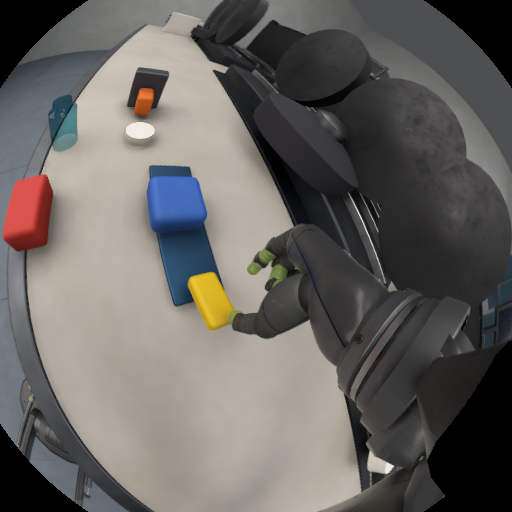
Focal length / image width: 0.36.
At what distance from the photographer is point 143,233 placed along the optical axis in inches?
8.91

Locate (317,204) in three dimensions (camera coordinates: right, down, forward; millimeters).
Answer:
(160, -134, 450)

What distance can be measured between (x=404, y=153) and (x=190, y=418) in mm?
706

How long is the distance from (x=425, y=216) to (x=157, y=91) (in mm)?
720

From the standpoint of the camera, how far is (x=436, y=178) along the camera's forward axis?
0.278m

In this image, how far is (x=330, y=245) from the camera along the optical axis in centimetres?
10.6

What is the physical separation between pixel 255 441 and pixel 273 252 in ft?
1.028

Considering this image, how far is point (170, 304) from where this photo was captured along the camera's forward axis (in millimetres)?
219

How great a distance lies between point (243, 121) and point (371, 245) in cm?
55.8

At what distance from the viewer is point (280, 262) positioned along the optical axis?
0.179 meters

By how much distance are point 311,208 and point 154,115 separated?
468 millimetres

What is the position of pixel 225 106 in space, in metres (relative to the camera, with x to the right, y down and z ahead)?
(-0.105, -0.514, 0.483)

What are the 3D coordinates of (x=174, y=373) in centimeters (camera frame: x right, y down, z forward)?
(-10.4, 15.1, 18.7)

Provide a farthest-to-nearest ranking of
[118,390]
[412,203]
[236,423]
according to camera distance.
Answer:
[412,203]
[236,423]
[118,390]

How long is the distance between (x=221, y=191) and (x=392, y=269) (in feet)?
1.614

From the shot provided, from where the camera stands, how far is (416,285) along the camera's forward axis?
0.369 meters

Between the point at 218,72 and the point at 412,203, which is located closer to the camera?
the point at 412,203

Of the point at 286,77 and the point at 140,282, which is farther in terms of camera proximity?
the point at 286,77

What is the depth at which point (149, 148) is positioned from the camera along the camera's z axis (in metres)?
0.270

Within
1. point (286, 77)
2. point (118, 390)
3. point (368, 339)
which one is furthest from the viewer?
point (286, 77)

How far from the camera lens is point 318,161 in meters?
0.344

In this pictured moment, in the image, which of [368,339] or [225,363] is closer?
[368,339]

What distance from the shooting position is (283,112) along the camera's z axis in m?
0.319
